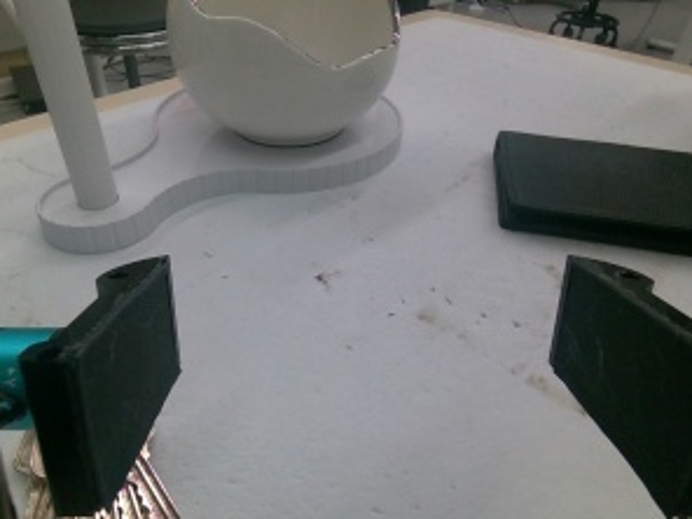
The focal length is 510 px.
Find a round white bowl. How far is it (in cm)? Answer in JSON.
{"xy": [284, 64], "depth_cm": 25.3}
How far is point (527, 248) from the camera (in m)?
0.262
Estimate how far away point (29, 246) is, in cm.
24.8
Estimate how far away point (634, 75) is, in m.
0.488
